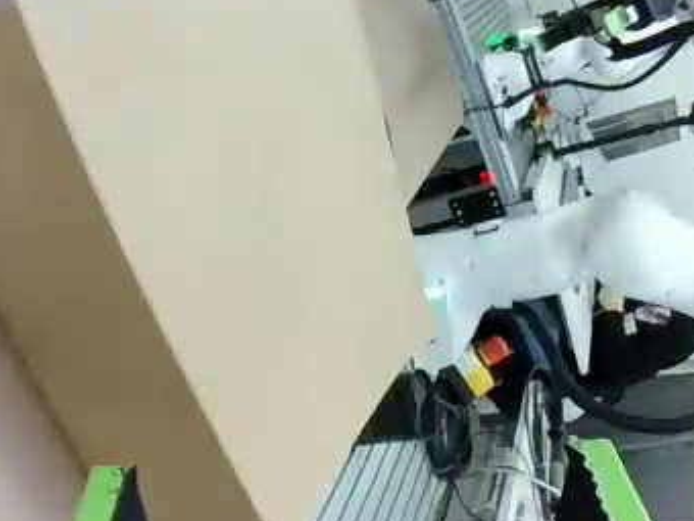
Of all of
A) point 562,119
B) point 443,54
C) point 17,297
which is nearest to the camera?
point 17,297

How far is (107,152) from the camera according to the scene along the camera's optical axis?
253mm

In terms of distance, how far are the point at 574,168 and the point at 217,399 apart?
8.375 ft

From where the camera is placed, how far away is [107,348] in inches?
11.09

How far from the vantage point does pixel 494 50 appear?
2074 millimetres

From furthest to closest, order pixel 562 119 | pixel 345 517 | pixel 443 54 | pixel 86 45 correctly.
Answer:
pixel 562 119, pixel 443 54, pixel 345 517, pixel 86 45

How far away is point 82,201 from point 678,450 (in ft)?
12.238

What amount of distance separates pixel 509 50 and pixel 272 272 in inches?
77.35

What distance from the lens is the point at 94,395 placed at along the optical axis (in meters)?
0.298

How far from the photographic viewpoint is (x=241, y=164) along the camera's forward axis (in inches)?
12.89

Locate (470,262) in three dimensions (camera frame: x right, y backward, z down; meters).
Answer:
(0.160, -0.949, 0.002)

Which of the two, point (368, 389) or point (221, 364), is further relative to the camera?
point (368, 389)

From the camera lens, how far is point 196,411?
0.917 feet

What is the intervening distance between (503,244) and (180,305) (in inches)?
28.03

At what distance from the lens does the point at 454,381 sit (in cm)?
111.0

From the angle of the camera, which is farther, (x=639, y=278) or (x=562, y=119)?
(x=562, y=119)

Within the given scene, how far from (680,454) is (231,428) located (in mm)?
3632

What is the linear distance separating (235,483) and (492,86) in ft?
5.905

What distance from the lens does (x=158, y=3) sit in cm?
28.6

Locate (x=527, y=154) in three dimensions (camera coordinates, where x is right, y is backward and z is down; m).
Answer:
(0.538, -2.147, -0.316)

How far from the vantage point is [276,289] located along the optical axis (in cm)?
33.9

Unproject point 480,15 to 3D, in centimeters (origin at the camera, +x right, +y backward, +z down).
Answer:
(39.5, -207.5, -71.9)

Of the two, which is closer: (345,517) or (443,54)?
(345,517)
